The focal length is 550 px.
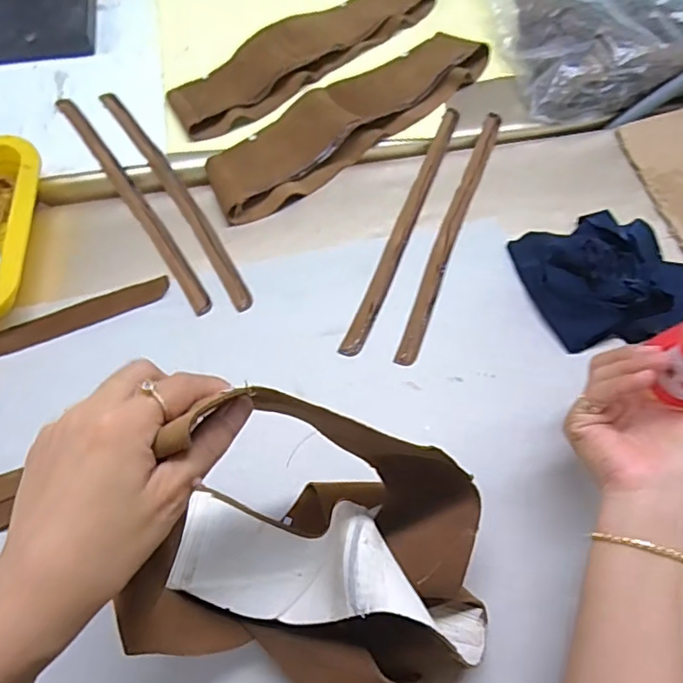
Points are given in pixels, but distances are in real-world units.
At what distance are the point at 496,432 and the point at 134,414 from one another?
0.306 metres

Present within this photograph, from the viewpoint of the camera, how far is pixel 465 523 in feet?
1.139

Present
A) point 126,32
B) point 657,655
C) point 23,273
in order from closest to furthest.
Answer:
point 657,655 < point 23,273 < point 126,32

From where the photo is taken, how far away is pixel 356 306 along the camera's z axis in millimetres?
503

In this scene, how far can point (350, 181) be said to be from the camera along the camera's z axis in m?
0.579

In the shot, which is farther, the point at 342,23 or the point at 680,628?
the point at 342,23

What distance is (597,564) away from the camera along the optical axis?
0.342 m

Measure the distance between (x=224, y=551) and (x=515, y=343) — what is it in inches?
11.62

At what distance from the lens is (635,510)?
341 mm

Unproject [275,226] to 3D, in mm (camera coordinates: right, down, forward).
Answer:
(-64, -111, 542)

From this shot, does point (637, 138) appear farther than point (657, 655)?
Yes

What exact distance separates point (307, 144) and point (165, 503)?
43.9 centimetres

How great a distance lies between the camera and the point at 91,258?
0.518m

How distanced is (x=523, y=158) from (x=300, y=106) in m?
0.241

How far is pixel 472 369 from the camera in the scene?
18.70 inches

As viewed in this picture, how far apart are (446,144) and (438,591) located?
0.449 metres

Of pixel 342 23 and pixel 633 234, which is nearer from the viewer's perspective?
pixel 633 234

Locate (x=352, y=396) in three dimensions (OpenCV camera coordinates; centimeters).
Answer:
(0.9, 4.7, 46.1)

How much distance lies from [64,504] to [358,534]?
0.173 m

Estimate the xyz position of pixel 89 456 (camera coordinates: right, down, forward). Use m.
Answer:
(-0.106, 0.048, 0.225)

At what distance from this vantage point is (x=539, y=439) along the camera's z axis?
0.443 meters

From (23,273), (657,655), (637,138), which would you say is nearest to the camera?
(657,655)

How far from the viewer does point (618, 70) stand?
58.9cm
